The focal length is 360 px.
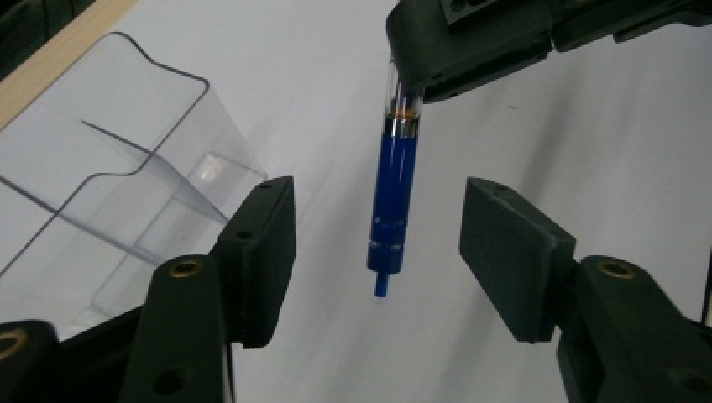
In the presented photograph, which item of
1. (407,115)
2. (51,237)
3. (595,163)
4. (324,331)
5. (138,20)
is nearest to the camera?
(407,115)

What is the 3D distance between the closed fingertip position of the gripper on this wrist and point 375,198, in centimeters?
0.9

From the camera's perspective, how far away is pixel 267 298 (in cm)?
8.0

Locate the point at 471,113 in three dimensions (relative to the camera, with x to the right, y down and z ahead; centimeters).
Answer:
(8.1, -6.1, 25.2)

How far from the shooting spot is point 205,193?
0.198 meters

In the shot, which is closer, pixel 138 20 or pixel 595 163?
pixel 595 163

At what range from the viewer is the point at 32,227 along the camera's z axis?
255mm

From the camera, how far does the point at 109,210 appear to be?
149 millimetres

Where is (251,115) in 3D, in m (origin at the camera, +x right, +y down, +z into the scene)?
(-0.078, -0.065, 0.276)

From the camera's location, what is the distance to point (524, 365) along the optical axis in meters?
0.179

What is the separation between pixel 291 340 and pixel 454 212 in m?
0.119

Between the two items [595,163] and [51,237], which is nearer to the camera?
[51,237]

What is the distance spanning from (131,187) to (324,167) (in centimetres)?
12.0

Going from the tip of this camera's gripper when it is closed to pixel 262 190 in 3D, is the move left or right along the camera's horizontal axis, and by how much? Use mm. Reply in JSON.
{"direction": "left", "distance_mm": 36}

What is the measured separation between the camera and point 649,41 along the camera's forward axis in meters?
0.261

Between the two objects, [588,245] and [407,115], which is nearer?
[407,115]

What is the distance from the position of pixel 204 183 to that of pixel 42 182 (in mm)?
73

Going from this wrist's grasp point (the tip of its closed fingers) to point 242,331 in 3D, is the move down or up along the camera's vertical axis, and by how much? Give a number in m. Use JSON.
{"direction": "down", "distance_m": 0.021}

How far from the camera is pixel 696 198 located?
206mm

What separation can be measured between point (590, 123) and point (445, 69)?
0.633ft

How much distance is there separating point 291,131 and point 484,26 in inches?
7.50

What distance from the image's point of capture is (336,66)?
0.289 metres

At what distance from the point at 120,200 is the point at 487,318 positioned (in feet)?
0.604

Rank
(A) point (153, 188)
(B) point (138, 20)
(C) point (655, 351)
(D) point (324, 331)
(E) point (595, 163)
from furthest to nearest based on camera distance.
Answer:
(B) point (138, 20) > (E) point (595, 163) > (D) point (324, 331) > (A) point (153, 188) > (C) point (655, 351)

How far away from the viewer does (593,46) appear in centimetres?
26.5

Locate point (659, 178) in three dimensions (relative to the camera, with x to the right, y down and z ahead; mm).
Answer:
(181, -13, 214)

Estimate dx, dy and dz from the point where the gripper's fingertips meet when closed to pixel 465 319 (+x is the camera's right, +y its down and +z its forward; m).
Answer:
(0.048, 0.056, 0.079)
